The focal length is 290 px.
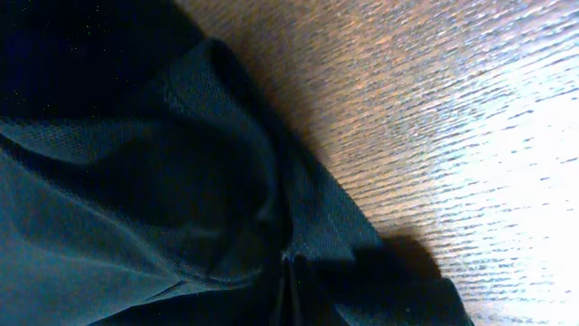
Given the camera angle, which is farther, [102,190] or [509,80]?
[102,190]

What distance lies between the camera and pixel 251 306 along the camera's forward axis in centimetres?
6.0

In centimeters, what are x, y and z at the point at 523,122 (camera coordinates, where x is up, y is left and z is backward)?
(1.0, -5.9, -7.2)

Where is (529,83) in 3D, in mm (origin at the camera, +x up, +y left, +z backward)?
(18, -57, -68)

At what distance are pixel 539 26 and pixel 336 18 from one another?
0.044 metres

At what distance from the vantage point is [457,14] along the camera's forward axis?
0.066m

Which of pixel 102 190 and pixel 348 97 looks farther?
pixel 102 190

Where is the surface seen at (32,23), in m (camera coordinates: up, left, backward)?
(0.043, 0.079, -0.090)

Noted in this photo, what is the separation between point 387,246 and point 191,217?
0.070 meters

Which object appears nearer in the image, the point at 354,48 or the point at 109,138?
the point at 354,48

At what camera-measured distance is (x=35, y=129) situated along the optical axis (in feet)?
0.333

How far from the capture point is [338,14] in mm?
72

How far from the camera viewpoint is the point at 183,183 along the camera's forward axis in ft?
0.331

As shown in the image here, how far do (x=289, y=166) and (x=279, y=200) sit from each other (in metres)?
0.014

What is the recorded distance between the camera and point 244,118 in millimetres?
87

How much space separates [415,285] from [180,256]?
0.085 meters

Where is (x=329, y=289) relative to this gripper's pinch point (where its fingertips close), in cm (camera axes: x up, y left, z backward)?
(-1.1, -1.6, -1.1)

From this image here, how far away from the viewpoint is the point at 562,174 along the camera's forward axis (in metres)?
0.075

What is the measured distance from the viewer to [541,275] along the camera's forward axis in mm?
90

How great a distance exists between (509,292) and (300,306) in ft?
0.263

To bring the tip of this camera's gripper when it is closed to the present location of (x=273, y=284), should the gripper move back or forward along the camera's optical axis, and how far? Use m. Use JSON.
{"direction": "back", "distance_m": 0.024}

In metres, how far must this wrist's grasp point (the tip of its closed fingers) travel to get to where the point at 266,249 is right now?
0.015

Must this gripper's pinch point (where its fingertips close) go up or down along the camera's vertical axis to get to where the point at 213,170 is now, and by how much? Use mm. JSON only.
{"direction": "up", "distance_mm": 32}

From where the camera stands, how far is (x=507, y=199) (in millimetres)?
82

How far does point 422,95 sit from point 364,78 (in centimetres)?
1.5
